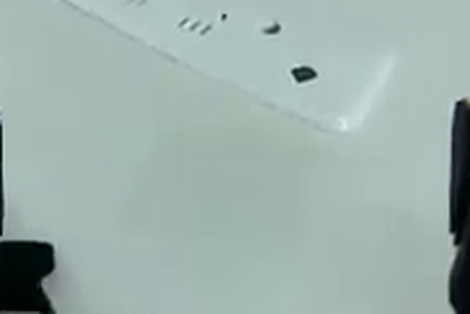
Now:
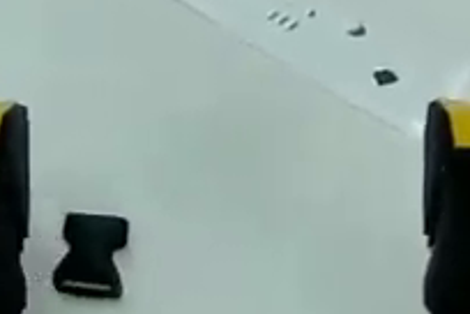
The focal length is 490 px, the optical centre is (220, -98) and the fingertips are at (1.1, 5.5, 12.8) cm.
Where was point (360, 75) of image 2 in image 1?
[277, 74]
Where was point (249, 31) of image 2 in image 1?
[161, 39]
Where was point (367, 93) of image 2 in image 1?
[287, 93]
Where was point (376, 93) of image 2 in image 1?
[296, 91]
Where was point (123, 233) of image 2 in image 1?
[50, 259]
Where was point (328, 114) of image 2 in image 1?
[254, 120]
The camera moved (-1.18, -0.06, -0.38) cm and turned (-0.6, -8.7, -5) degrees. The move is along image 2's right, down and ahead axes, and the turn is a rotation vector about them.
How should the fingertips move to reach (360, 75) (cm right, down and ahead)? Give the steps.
Match in image 1: (277, 74)
Lens distortion: too large to triangulate
Depth by eye ≈ 19.5 cm
Right of the camera ≈ 6.0 cm
Down from the camera ≈ 7.4 cm
Offset = (right, down, depth) - fingertips = (6.0, 7.4, 19.5) - (1.1, 5.5, 12.8) = (4.9, 1.9, 6.7) cm
Between the fingers? no
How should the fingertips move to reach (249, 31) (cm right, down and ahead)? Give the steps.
Match in image 1: (161, 39)
Lens distortion: too large to triangulate
Depth by eye ≈ 22.6 cm
Right of the camera ≈ 1.4 cm
Down from the camera ≈ 6.1 cm
Offset = (right, down, depth) - fingertips = (1.4, 6.1, 22.6) - (1.1, 5.5, 12.8) = (0.3, 0.6, 9.8) cm
Between the fingers? no
